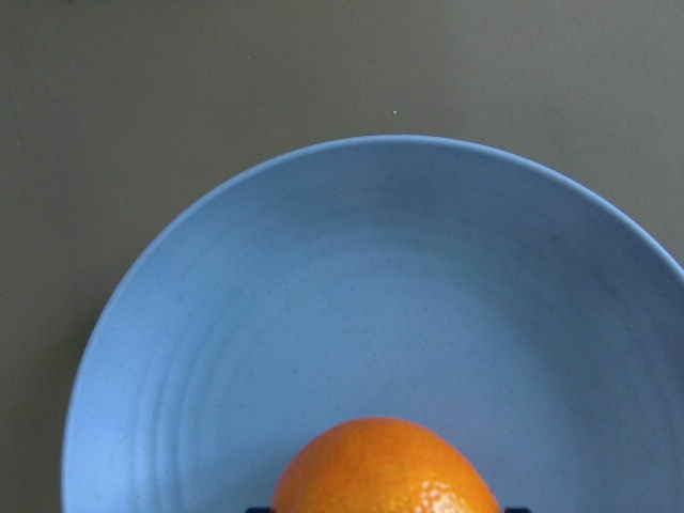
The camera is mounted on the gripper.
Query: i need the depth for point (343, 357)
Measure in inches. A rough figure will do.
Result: It's roughly 7in from the lens.
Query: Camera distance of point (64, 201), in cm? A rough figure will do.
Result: Maybe 22cm.
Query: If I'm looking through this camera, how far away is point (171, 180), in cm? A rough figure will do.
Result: 21cm from the camera.
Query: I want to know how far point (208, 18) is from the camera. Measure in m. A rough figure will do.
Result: Point (208, 18) sits about 0.22m away.
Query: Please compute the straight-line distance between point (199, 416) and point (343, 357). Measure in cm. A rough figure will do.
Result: That's roughly 6cm.
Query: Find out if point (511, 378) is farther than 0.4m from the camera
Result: No
